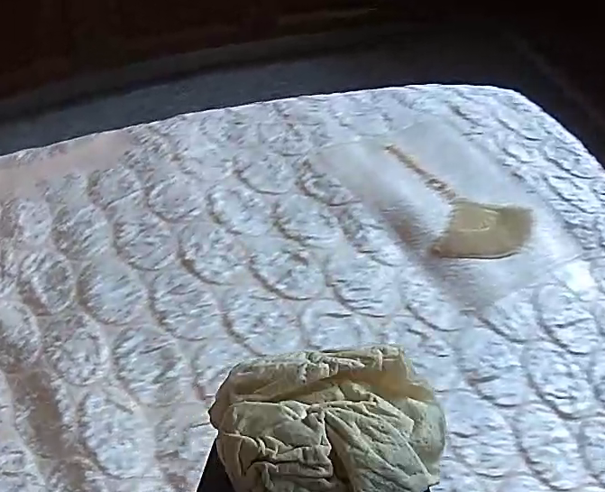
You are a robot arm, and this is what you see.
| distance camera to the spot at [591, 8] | 1287mm |
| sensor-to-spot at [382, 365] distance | 108mm |
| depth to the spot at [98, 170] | 326mm |
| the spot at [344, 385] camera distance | 106mm |
